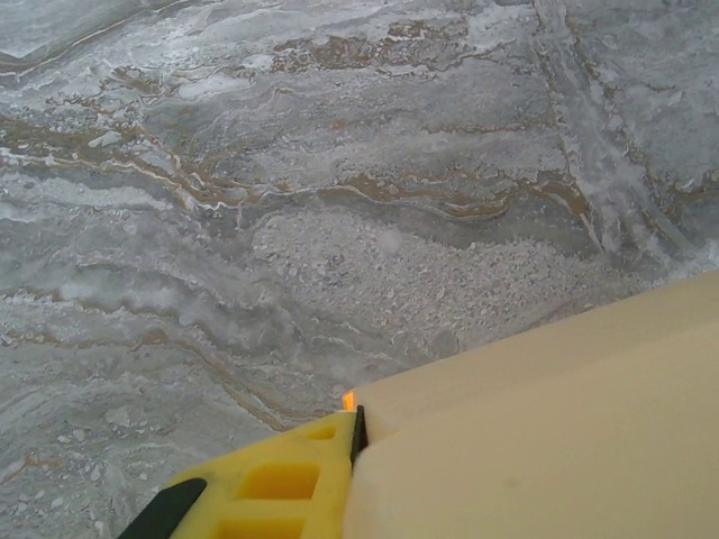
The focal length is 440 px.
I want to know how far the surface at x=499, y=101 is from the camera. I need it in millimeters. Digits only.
246
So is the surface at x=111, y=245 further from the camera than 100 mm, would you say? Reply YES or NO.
YES
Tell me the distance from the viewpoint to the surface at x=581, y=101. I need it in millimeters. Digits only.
248
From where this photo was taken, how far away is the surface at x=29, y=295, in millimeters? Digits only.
196
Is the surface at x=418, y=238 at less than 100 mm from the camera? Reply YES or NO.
NO
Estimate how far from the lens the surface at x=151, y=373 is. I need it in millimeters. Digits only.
184
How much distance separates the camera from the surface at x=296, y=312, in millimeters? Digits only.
196
